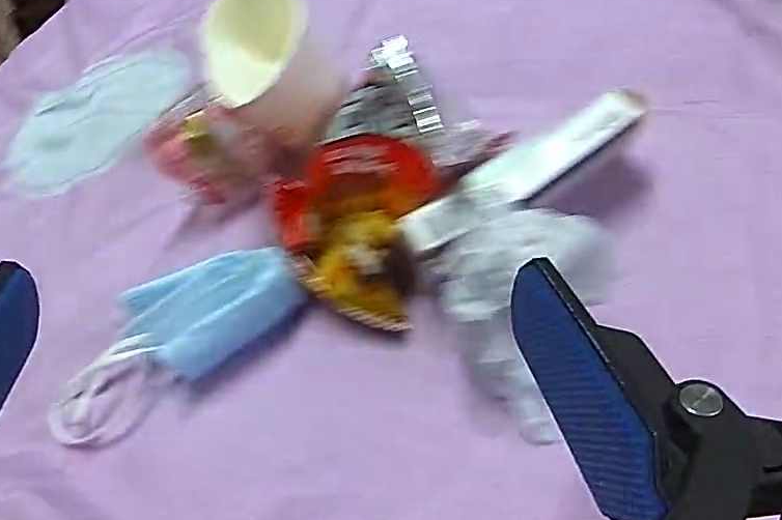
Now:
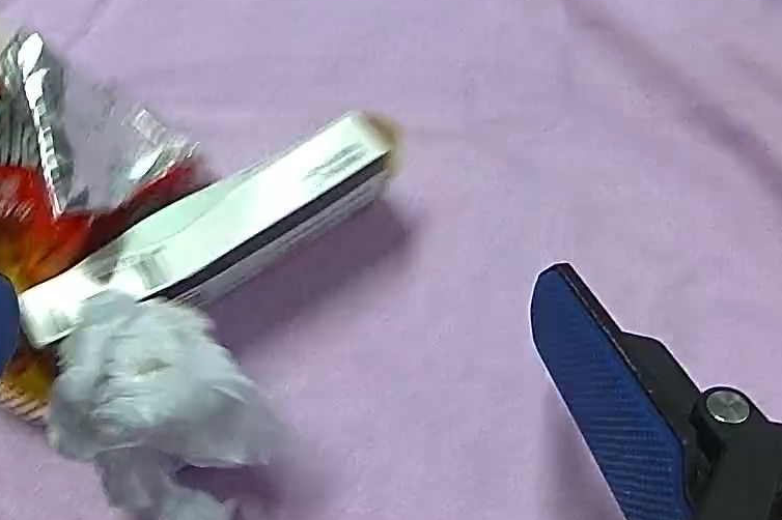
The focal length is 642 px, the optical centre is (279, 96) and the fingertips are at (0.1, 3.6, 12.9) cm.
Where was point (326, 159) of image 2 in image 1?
[595, 124]
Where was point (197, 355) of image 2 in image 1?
[564, 230]
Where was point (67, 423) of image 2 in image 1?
[475, 284]
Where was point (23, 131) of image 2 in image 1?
[388, 109]
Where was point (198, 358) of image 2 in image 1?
[565, 231]
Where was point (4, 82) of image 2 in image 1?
[382, 73]
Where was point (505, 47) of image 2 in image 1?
[695, 49]
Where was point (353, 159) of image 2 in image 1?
[617, 122]
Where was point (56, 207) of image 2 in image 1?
[432, 160]
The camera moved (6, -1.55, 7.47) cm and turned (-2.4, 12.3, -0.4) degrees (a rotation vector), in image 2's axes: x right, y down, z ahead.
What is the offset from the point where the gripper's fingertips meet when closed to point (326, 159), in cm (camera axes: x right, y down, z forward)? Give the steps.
Match in image 1: (595, 124)
Lens distortion: too large to triangulate
Depth ≈ 16.1 cm
Right of the camera = (x − centre x) × depth ÷ focal length = (326 − 279) × 16.1 ÷ 642 = 1.2 cm
Down from the camera = (y − centre y) × depth ÷ focal length = (159 − 96) × 16.1 ÷ 642 = 1.6 cm
Offset = (right, down, depth) − fingertips = (1.2, 1.6, 16.1) − (0.1, 3.6, 12.9) = (1.1, -2.0, 3.2) cm
Between the fingers? no
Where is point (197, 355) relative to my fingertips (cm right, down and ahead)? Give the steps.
Match in image 1: (564, 230)
Lens distortion: too large to triangulate
Depth ≈ 11.4 cm
Right of the camera ≈ -1.6 cm
Down from the camera ≈ 4.9 cm
Offset = (right, down, depth) − fingertips = (-1.6, 4.9, 11.4) − (0.1, 3.6, 12.9) = (-1.7, 1.3, -1.5) cm
Between the fingers? yes
